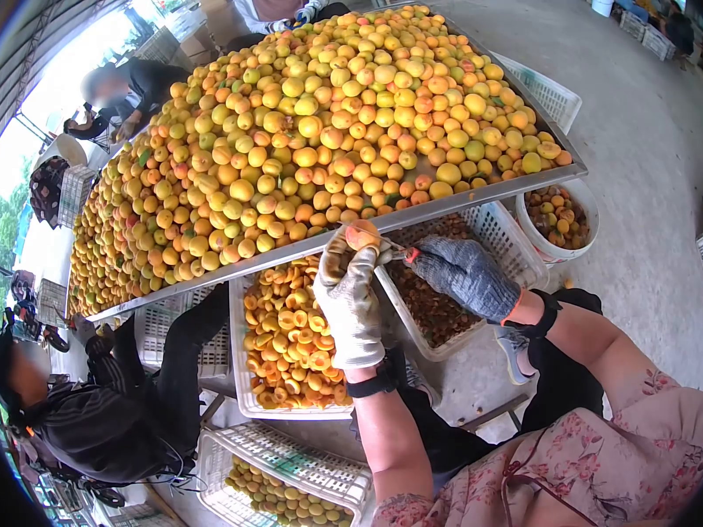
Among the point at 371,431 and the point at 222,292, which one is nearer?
the point at 371,431

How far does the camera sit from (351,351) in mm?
286

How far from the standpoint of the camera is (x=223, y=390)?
0.91 metres

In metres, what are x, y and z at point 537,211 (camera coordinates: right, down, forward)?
(0.515, -0.138, 0.607)

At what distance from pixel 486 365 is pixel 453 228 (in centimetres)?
45.1

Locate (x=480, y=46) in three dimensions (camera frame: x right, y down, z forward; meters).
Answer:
(0.366, -0.623, 0.521)

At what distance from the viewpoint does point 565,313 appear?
23.0 centimetres

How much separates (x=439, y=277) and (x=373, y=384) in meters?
0.15

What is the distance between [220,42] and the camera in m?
1.58

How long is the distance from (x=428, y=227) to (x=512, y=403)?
0.65 meters

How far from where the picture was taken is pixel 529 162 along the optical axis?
0.40m

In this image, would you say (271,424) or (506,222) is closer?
(506,222)

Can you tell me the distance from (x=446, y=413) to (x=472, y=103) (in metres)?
0.84

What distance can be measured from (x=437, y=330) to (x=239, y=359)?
56.1 cm

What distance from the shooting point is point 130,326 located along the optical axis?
0.79 meters

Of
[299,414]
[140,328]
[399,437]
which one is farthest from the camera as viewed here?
[140,328]

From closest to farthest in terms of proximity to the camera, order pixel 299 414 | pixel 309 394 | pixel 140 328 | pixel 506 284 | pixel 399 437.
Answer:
pixel 506 284, pixel 399 437, pixel 299 414, pixel 309 394, pixel 140 328

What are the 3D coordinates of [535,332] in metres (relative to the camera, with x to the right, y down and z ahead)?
(0.216, 0.085, 0.258)

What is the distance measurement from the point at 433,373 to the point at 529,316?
1.908ft

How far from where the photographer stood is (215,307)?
0.79m

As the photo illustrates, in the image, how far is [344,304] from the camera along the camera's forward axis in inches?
11.03

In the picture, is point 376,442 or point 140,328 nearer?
point 376,442

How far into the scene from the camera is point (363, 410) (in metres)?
0.29
